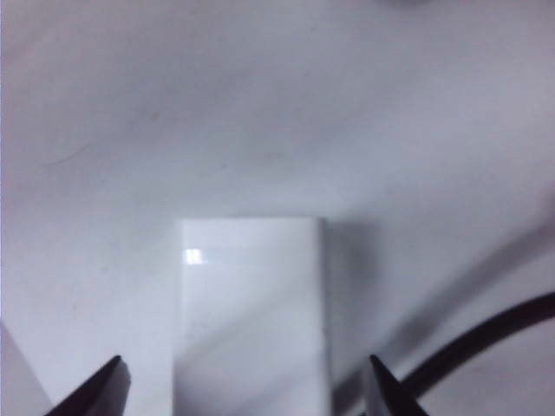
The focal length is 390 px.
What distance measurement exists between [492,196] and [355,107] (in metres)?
0.054

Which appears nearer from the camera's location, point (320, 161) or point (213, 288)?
point (213, 288)

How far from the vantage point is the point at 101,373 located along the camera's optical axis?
0.282 ft

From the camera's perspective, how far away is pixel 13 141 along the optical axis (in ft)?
0.500

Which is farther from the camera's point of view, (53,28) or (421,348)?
(53,28)

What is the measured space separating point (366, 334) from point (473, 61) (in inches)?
3.85

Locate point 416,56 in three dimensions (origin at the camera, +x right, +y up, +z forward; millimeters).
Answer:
(46, 51, 136)

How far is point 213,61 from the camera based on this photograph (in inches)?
5.70

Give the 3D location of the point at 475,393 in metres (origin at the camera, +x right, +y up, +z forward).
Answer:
(0.060, -0.059, 0.124)

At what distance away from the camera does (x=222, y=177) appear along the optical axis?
0.462ft

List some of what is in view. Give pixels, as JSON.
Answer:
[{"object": "black cord", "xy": [485, 342]}]

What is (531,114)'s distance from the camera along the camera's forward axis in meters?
0.130

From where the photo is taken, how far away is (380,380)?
3.51 inches

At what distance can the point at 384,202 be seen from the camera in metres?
0.133

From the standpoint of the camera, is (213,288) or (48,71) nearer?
(213,288)

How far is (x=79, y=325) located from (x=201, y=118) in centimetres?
8.7

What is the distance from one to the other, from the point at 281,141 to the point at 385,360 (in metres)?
0.081

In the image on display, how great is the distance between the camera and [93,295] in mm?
144
